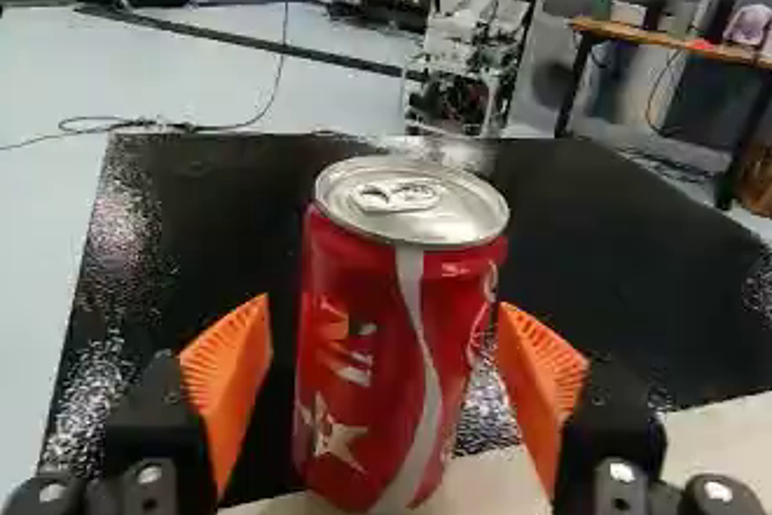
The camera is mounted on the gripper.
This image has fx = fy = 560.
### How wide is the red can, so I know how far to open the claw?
~5.0 cm.

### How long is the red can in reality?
~10.8 cm.

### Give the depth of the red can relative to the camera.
~13.4 cm.

